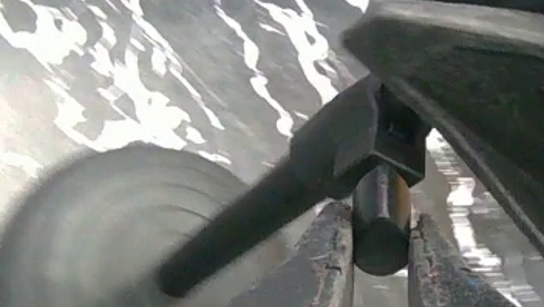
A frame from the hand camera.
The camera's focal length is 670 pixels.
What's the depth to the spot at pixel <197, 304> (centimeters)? 26.3 cm
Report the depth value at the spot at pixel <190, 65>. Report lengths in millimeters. 311 mm
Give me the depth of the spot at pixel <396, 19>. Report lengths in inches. 4.4 in
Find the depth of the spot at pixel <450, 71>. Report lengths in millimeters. 116 mm
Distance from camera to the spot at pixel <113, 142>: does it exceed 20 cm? yep
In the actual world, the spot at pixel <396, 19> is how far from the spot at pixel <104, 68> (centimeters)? 19.7 cm
